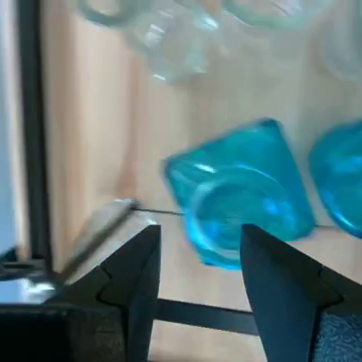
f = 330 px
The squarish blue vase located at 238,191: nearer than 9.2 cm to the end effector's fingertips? yes
